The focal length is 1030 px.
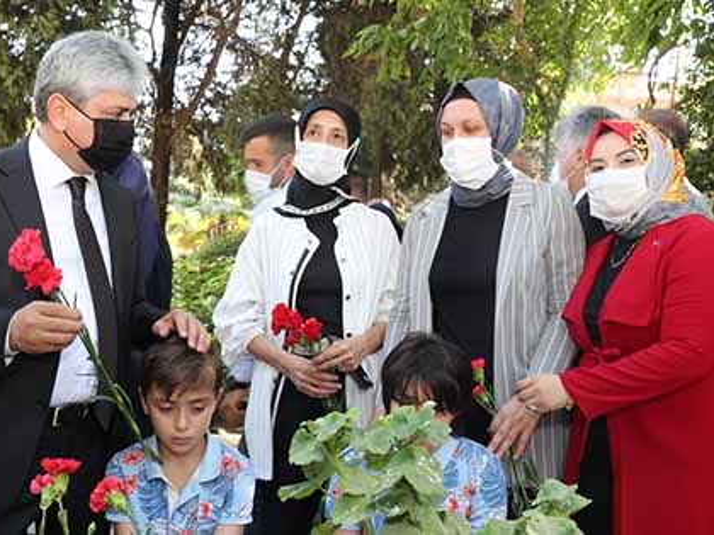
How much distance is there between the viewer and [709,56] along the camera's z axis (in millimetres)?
7923

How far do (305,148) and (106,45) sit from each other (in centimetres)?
113

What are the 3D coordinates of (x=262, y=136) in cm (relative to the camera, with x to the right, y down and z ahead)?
(-47, -65, 508)

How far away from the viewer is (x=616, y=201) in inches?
117

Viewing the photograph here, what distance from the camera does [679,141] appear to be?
185 inches

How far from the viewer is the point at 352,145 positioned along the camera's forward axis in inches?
142

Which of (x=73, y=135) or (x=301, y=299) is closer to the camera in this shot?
(x=73, y=135)

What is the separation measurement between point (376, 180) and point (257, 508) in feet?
31.6

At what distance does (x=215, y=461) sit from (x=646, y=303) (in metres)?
1.25

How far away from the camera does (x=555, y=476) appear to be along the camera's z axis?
3.08 metres

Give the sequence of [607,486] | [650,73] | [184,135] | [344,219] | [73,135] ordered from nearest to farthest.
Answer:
[73,135] → [607,486] → [344,219] → [650,73] → [184,135]

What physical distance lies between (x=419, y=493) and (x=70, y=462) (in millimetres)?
748

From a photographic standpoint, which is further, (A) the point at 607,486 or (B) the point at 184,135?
(B) the point at 184,135

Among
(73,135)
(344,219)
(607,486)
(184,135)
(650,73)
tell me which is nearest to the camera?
(73,135)

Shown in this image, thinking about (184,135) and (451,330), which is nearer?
(451,330)

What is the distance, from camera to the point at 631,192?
2.94m

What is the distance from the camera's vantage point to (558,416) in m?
3.08

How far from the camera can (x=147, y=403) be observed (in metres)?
2.81

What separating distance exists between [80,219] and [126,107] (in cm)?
31

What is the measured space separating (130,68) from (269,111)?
1013cm

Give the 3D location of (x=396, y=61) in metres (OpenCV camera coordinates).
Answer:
(0.30, -1.55, 7.78)

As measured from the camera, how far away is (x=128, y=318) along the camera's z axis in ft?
8.77

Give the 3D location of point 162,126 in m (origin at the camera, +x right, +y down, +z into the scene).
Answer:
(-2.36, -1.71, 12.39)
